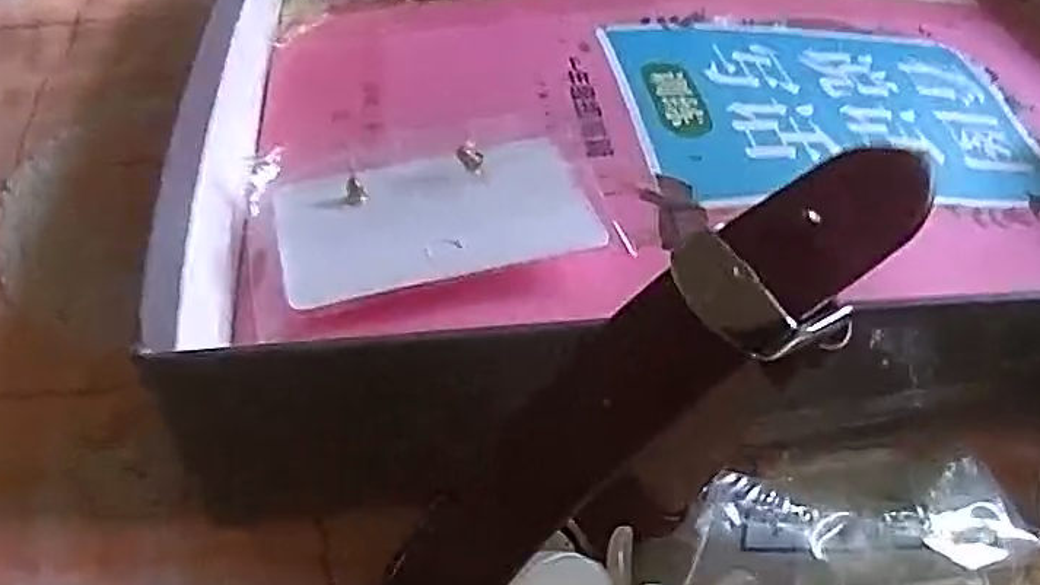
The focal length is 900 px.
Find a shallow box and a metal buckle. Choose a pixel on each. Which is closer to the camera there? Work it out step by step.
Shallow box: at (410, 21), depth ≈ 24.5 cm
Metal buckle: at (718, 283), depth ≈ 9.3 cm
Depths: 9.3 < 24.5
Answer: metal buckle
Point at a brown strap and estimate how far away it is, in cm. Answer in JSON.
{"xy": [864, 204], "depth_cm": 9.3}
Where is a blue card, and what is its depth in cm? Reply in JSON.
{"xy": [734, 107], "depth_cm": 22.0}
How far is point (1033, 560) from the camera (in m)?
0.14
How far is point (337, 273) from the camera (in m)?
0.17
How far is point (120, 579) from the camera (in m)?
0.13
